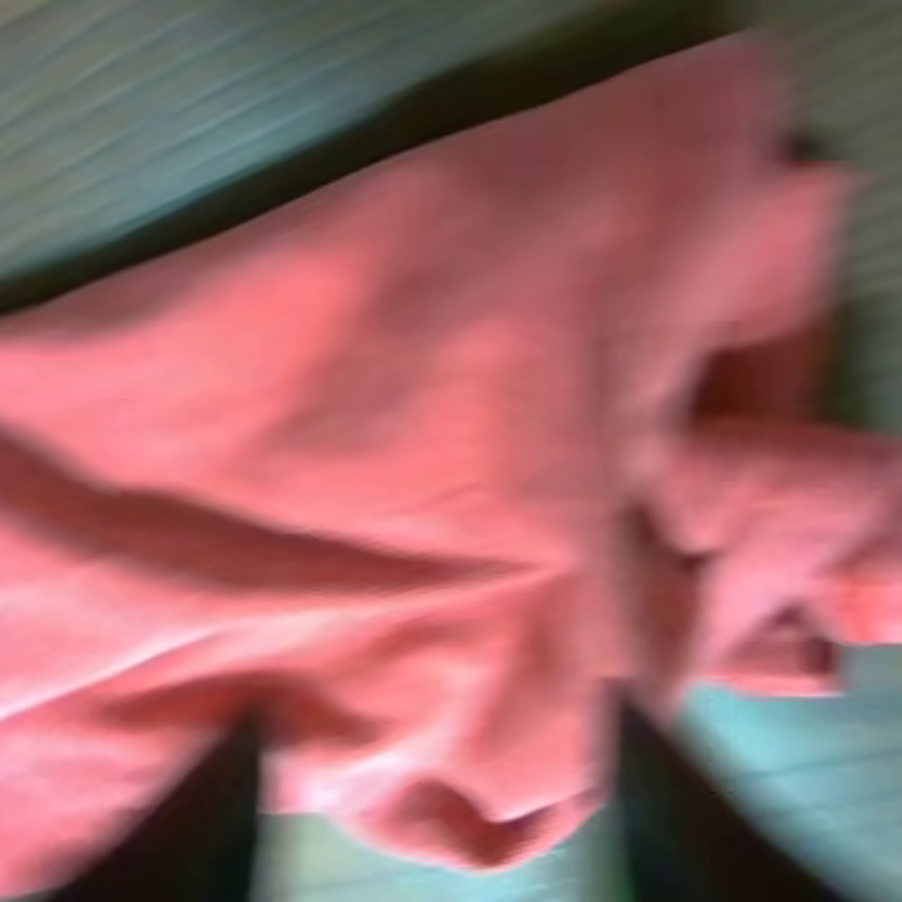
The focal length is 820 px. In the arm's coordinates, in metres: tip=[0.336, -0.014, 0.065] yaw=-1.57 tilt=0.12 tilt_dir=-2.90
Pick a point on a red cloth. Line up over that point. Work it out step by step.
Red cloth: pixel (326, 477)
Going straight down, the gripper lands at: (425, 460)
Error right in the picture ≈ -0.018 m
Error up in the picture ≈ -0.005 m
Picture right, in the arm's axes = (cos(yaw), sin(yaw)) = (cos(-1.57), sin(-1.57)) = (0.001, -1.000)
Picture up, in the arm's axes = (-sin(yaw), cos(yaw)) = (1.000, 0.001)
Move = error right × picture right + error up × picture up = -0.018 × (0.001, -1.000) + (-0.005) × (1.000, 0.001) = (-0.005, 0.018) m
Target = tip + move = (0.336, -0.014) + (-0.005, 0.018) = (0.331, 0.004) m
Distance to move = √((-0.005)² + 0.018²) = 0.019 m
Lined up before moving (within 0.02 m)? 0.019 < 0.02, so yes
